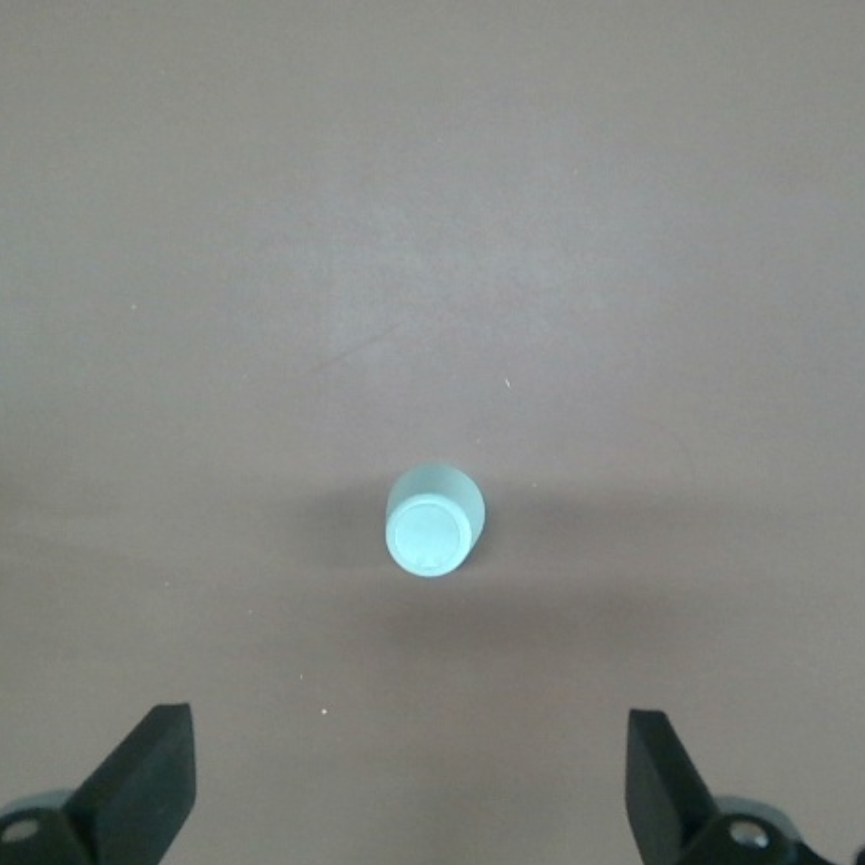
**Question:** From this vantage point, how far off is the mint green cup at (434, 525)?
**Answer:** 47.6 cm

